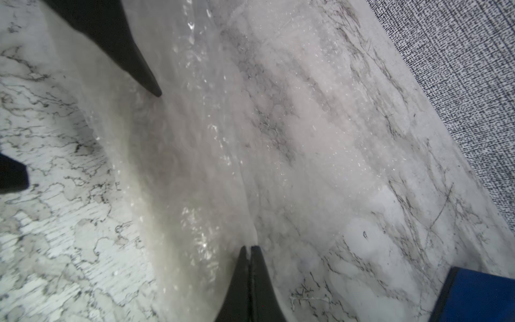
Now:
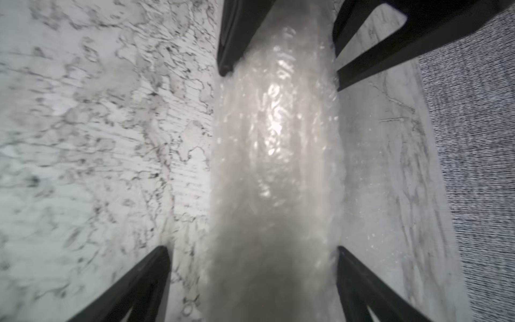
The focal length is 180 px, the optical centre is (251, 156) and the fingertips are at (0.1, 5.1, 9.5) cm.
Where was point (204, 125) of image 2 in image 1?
[91, 217]
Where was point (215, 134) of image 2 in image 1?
[109, 214]
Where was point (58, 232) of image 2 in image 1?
out of view
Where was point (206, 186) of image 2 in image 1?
[131, 260]
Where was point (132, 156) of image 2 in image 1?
[46, 300]
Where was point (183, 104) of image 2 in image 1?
[56, 220]
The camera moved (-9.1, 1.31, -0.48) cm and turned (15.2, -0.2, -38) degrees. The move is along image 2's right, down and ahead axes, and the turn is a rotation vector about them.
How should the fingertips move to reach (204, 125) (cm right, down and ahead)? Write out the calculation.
Match in image 1: (91, 217)
Lens distortion: small
With the camera's turn undone = (91, 217) rotated by (-15.2, 0.2, 38) degrees = (66, 149)
Disparity in x = 66 - 204 = -138 px
Pixels from centre = 66 - 251 = -185 px
Depth = (focal length × move right - pixels from centre × move ahead) / disparity = (180 × (-9.1) - (-185) × (-0.48)) / (-138) = (-1638 - 88.8) / (-138) = -1726.8 / (-138) = 12.5 cm
Right of the camera ≈ -3.2 cm
Down from the camera ≈ -2.0 cm
Offset = (right, down, depth) - fingertips = (-3.2, -2.0, 12.5) - (0.1, 5.1, 9.5) = (-3.3, -7.1, 3.0) cm
Between the fingers? no
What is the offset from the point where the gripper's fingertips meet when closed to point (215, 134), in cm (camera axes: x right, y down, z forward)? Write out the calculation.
Match in image 1: (109, 214)
Lens distortion: small
With the camera's turn undone = (109, 214) rotated by (-15.2, 0.2, 38) degrees = (82, 158)
Disparity in x = 82 - 215 = -133 px
Pixels from centre = 82 - 251 = -169 px
Depth = (focal length × move right - pixels from centre × move ahead) / disparity = (180 × (-9.1) - (-169) × (-0.48)) / (-133) = (-1638 - 81.12) / (-133) = -1719.12 / (-133) = 12.9 cm
Right of the camera = (x - centre x) × depth / focal length = (215 - 251) × 12.9 / 180 = -2.6 cm
Down from the camera = (y - centre y) × depth / focal length = (134 - 156) × 12.9 / 180 = -1.6 cm
Offset = (right, down, depth) - fingertips = (-2.6, -1.6, 12.9) - (0.1, 5.1, 9.5) = (-2.7, -6.7, 3.4) cm
Between the fingers? no
